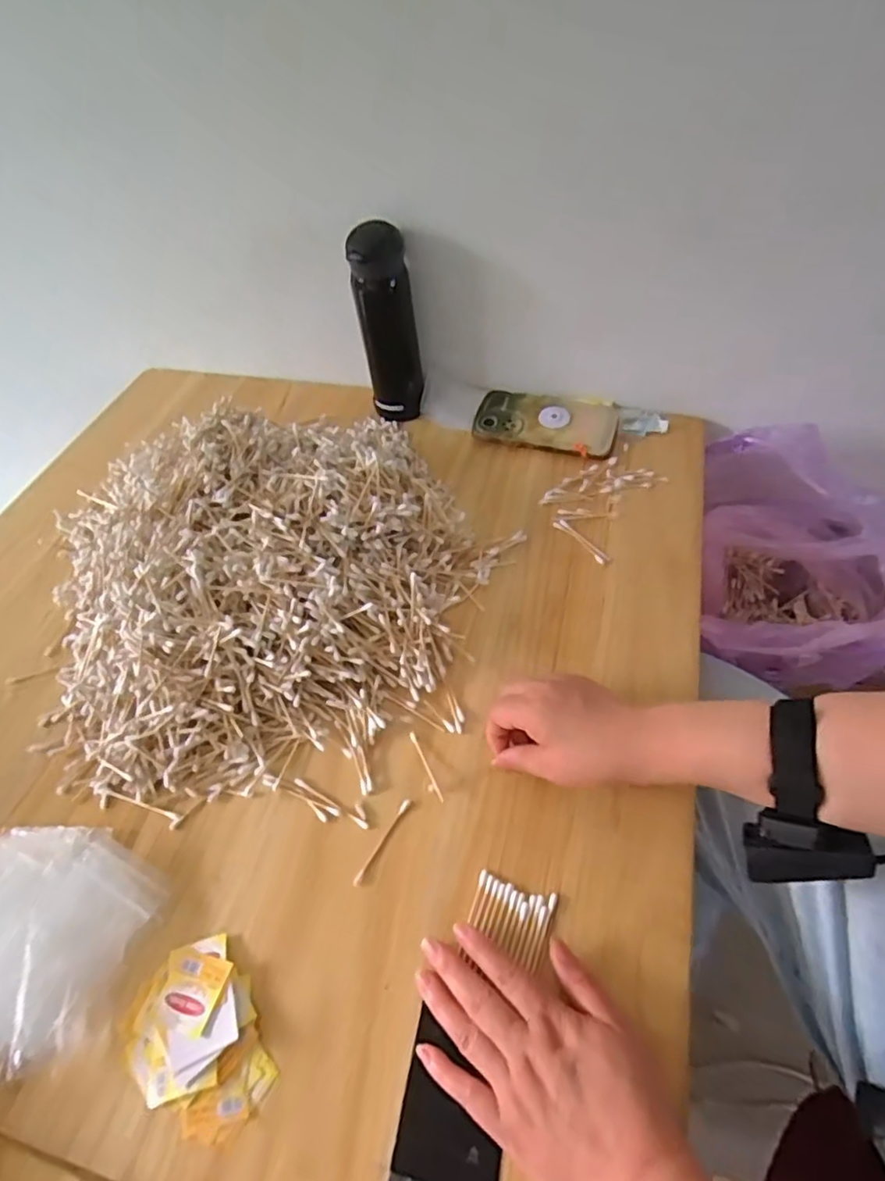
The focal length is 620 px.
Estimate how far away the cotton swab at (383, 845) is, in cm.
45.7
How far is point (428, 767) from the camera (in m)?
0.49
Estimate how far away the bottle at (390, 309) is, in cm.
71.9
